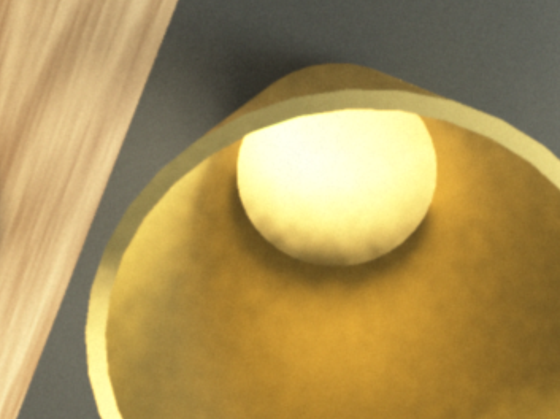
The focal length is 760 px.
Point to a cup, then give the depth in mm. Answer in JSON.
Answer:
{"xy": [360, 327], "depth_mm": 197}

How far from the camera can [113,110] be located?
0.698 feet

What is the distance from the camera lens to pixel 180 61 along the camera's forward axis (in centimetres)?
20.8

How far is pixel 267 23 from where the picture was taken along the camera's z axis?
0.668 ft

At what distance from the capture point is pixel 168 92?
0.211m
